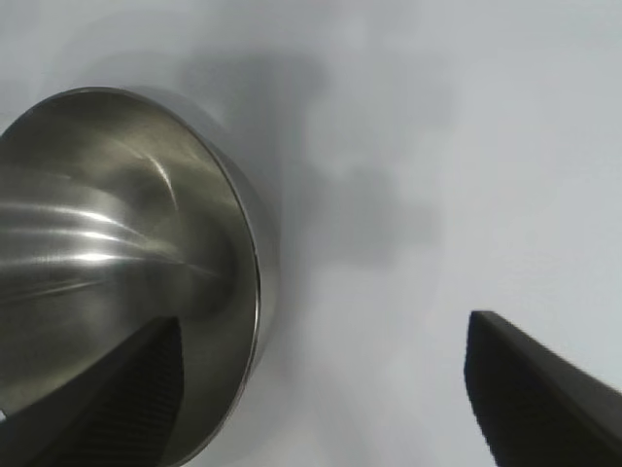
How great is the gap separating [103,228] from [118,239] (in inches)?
0.47

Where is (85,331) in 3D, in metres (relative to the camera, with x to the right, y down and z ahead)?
(-0.148, 0.070, 0.324)

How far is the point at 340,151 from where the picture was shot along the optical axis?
30.8cm

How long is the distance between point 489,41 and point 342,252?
147mm

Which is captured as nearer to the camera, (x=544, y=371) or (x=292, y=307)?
(x=544, y=371)

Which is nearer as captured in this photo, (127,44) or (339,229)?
(339,229)

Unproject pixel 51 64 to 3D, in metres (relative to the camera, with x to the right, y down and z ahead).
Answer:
(-0.199, -0.119, 0.381)

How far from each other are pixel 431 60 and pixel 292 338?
0.19 m

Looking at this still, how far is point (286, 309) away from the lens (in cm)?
31.5

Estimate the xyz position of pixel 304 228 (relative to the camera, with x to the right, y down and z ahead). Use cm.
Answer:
(-0.6, 0.4, 31.3)

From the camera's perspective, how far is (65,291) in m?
0.32

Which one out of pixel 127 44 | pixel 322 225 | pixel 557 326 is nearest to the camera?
pixel 557 326

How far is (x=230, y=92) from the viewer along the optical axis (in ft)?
1.09

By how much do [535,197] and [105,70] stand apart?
0.30 metres

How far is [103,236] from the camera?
1.093 feet

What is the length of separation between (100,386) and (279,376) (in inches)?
9.39

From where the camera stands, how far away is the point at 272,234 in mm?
319

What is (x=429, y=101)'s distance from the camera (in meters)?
0.29

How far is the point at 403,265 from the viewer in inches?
11.53

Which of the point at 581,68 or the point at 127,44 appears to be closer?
the point at 581,68

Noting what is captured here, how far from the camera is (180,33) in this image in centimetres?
34.7

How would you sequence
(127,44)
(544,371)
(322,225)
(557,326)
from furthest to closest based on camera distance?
(127,44) → (322,225) → (557,326) → (544,371)

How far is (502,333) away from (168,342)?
0.235 ft
